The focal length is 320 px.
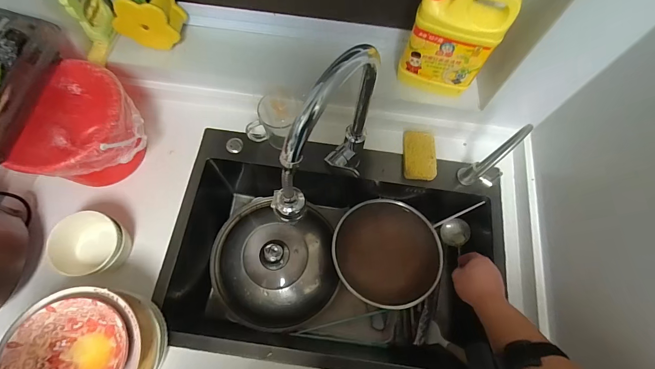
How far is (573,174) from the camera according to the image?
64.8 centimetres

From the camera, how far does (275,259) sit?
71.0cm

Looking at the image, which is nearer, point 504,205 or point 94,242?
point 94,242

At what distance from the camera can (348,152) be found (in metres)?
0.630

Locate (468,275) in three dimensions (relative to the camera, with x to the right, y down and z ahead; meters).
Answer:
(0.250, 0.161, 0.566)

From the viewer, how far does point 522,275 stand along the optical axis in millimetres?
646

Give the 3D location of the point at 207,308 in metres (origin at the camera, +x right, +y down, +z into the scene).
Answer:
(-0.290, 0.298, 0.775)

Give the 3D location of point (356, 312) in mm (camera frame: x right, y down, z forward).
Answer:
(70, 309, 778)

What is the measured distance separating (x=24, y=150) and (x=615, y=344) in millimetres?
1126

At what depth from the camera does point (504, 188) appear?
713mm

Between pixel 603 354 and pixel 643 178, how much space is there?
1.107 ft

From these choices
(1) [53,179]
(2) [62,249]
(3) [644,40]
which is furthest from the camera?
(1) [53,179]

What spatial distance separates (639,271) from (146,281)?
34.73 inches

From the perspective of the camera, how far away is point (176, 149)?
0.736 metres

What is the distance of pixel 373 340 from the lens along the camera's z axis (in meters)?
0.765

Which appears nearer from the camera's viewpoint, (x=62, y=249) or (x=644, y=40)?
(x=644, y=40)

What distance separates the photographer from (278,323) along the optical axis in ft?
2.435

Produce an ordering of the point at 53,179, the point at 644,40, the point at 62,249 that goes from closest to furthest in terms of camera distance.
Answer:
the point at 644,40 < the point at 62,249 < the point at 53,179

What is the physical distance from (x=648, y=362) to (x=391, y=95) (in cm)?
67.7

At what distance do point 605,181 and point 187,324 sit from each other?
91.8 centimetres

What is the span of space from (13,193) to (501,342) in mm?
916

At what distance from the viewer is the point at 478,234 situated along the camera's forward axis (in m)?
0.769

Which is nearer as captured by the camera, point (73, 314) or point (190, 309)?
point (73, 314)
